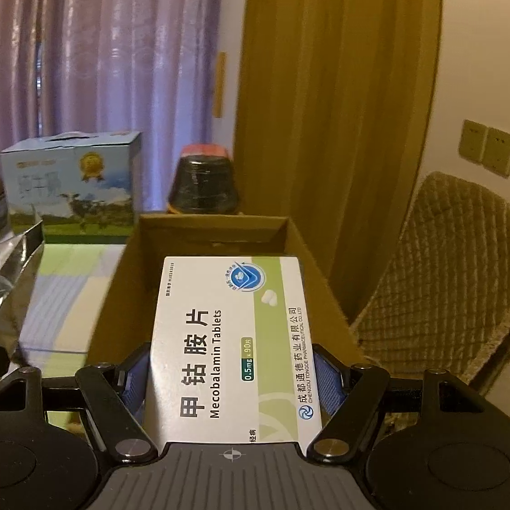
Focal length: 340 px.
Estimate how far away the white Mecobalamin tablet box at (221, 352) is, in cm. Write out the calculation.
Physical size ≈ 6.3 cm
Endpoints: (150, 351), (312, 355)
Apparent size = √((312 − 150)² + (355 − 351)²) = 162 px
Depth = focal length × physical size / apparent size = 340 × 6.3 / 162 = 13.2 cm
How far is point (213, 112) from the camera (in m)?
1.054
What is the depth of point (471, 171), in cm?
60.3
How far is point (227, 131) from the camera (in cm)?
84.9
